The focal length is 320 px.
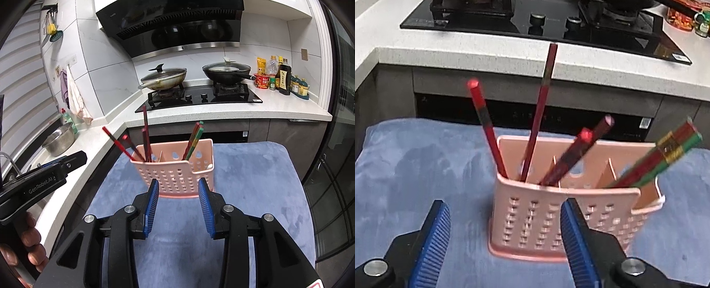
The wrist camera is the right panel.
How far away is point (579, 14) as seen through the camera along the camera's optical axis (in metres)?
0.904

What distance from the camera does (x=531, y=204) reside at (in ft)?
0.990

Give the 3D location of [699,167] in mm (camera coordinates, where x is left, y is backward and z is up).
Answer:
(-317, -548, -49)

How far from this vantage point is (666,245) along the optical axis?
0.415 meters

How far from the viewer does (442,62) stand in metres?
0.639

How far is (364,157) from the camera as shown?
45.0cm

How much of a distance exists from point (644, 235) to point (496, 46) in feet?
1.583

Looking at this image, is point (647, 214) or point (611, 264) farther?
point (647, 214)

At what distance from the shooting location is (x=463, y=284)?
0.338 m

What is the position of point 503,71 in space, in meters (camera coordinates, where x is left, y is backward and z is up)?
(0.059, -0.660, 0.153)

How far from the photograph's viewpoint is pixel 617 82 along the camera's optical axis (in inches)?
26.95

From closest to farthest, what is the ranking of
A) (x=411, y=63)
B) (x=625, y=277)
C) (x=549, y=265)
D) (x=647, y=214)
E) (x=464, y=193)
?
(x=625, y=277) → (x=647, y=214) → (x=549, y=265) → (x=464, y=193) → (x=411, y=63)

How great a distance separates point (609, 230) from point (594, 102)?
44.0cm

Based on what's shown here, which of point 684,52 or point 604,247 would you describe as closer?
point 604,247

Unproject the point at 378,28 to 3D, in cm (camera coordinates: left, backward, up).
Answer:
(37.0, -67.8, 28.0)

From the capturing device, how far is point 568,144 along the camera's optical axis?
33.3 cm

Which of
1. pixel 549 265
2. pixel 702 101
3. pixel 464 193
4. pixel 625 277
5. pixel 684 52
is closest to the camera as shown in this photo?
pixel 625 277

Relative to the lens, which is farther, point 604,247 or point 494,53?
point 494,53

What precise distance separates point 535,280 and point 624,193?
0.515 ft

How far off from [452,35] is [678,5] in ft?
1.730

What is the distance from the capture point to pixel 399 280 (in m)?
0.076

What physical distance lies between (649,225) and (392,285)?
0.430 metres

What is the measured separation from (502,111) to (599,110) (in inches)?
9.08
